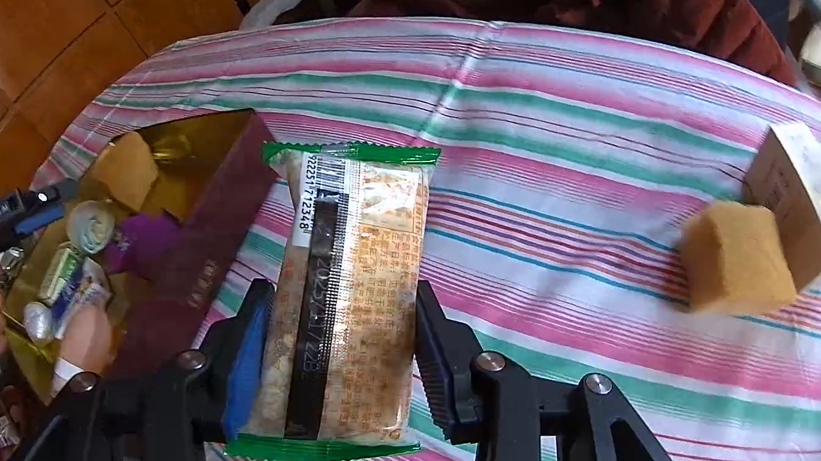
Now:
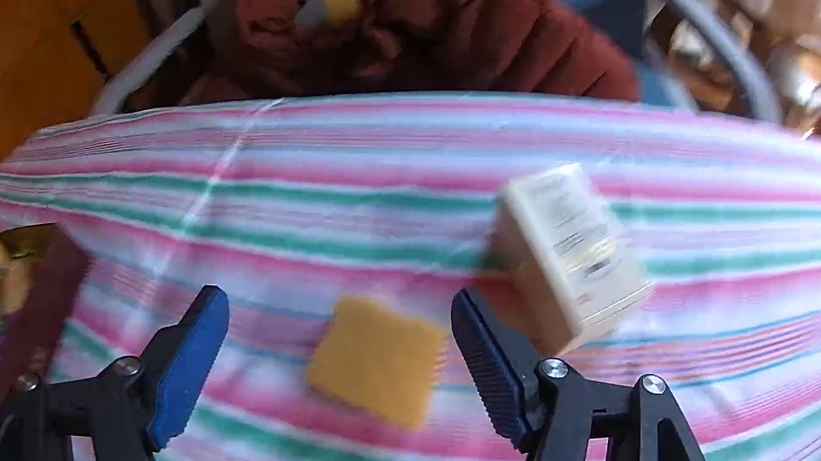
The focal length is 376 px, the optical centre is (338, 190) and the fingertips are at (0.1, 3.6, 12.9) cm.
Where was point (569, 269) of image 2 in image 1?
[820, 208]
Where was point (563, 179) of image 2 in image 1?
[802, 134]
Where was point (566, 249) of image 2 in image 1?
[816, 193]
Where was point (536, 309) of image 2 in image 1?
[794, 240]
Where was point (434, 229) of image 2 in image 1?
[703, 164]
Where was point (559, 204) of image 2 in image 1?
[805, 153]
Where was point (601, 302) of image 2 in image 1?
out of view
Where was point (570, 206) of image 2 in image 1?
[811, 157]
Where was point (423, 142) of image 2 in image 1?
[667, 84]
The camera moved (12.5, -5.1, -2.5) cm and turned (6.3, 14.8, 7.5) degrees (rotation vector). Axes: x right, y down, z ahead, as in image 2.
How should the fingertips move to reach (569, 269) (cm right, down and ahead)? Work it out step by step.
Same point in image 1: (820, 208)
Lens distortion: too large to triangulate
Depth by eye ≈ 15.3 cm
Right of the camera ≈ 11.1 cm
Down from the camera ≈ 3.8 cm
Offset = (right, down, depth) − fingertips = (11.1, 3.8, 15.3) − (0.1, 3.6, 12.9) = (11.0, 0.2, 2.4) cm
Between the fingers? no
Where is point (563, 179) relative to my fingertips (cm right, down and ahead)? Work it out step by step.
Same point in image 1: (802, 134)
Lens distortion: too large to triangulate
Depth by eye ≈ 18.6 cm
Right of the camera ≈ 12.8 cm
Down from the camera ≈ -0.7 cm
Offset = (right, down, depth) − fingertips = (12.8, -0.7, 18.6) − (0.1, 3.6, 12.9) = (12.7, -4.3, 5.7) cm
Between the fingers? no
